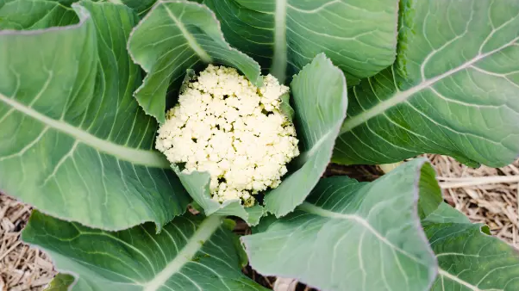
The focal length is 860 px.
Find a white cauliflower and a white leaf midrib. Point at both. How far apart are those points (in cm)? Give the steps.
White cauliflower: at (230, 133), depth ≈ 85.6 cm
White leaf midrib: at (429, 83), depth ≈ 83.2 cm
Gap in the image plane ≈ 20.1 cm
Depth gap = 85.6 - 83.2 = 2.4 cm
Straight-line distance = sqrt(gap in the image plane^2 + depth gap^2) = sqrt(20.1^2 + 2.4^2) = 20.2 cm
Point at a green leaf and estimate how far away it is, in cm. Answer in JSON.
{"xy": [466, 77], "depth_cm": 80.6}
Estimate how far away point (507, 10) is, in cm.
76.6
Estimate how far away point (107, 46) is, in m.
0.787
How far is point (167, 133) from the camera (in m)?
0.864
